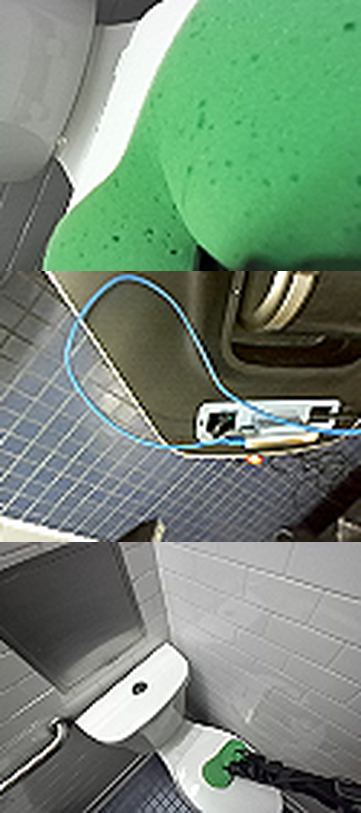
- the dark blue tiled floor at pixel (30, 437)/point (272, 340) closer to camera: point (272, 340)
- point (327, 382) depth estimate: 395 mm
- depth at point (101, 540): 879 mm
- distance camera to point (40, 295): 548 mm
